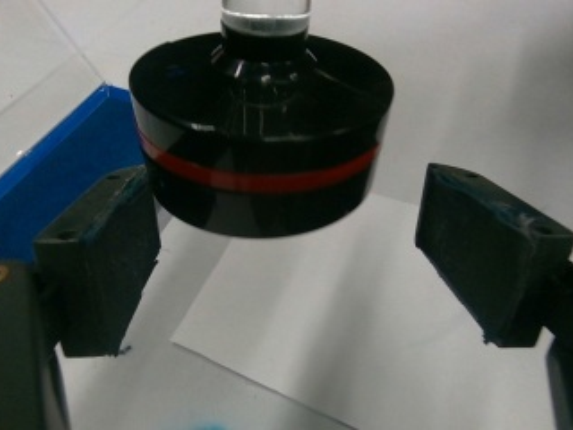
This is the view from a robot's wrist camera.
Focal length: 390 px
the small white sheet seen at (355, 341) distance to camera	154 millimetres
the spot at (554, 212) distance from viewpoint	188 millimetres
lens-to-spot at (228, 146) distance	63 millimetres
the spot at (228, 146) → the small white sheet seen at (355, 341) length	115 millimetres
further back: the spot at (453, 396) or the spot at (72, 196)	The spot at (72, 196)
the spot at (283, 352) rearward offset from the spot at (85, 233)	85 millimetres
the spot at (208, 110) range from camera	66 millimetres
